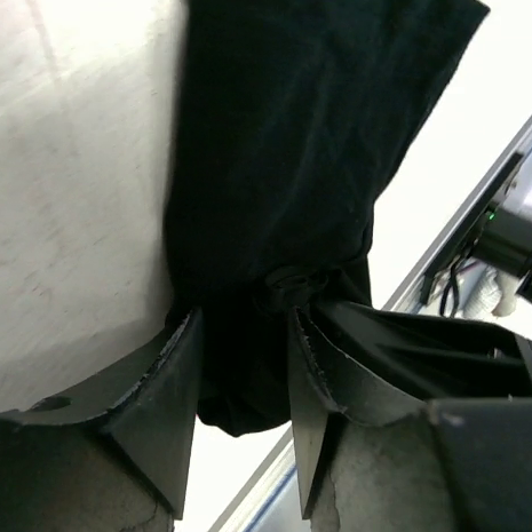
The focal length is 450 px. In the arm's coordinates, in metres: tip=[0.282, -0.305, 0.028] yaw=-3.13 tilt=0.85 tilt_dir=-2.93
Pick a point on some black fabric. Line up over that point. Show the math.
Black fabric: pixel (312, 84)
Spot straight below the gripper: (243, 313)
Offset right in the picture ≈ 0.036 m
Offset up in the picture ≈ 0.066 m
Picture right, in the arm's axes = (cos(yaw), sin(yaw)) = (cos(-3.13), sin(-3.13)) = (-1.000, -0.012)
Picture up, in the arm's axes = (-sin(yaw), cos(yaw)) = (0.012, -1.000)
Move = offset right · picture right + offset up · picture up = 0.036 · (-1.000, -0.012) + 0.066 · (0.012, -1.000) = (-0.035, -0.066) m
Goal = tip + move = (0.282, -0.305) + (-0.035, -0.066) = (0.247, -0.371) m
Distance to move = √((-0.035)² + (-0.066)²) = 0.075 m
Lined up before the move (within 0.02 m)? 0.075 ≥ 0.02, so no
